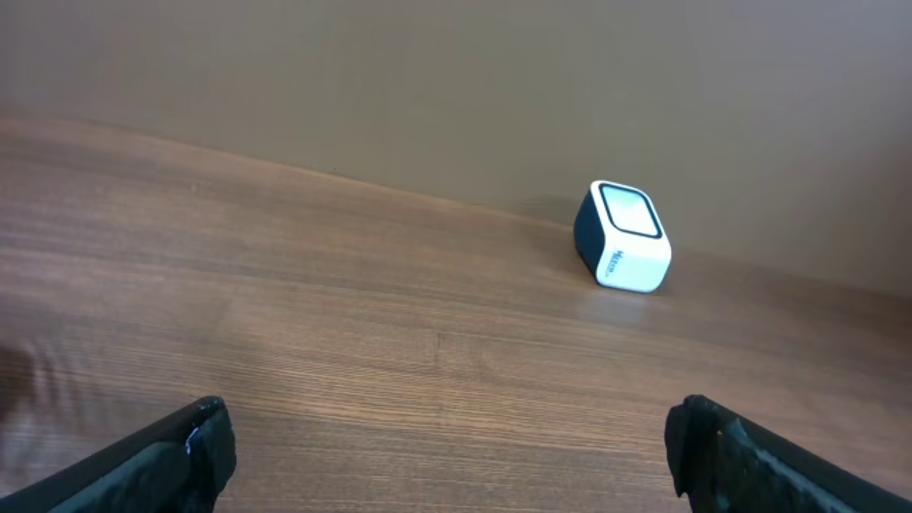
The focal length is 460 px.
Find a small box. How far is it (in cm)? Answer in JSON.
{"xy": [619, 234], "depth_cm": 52.3}
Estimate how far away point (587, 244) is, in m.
0.568
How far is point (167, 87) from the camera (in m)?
0.538
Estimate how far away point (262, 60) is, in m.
0.530
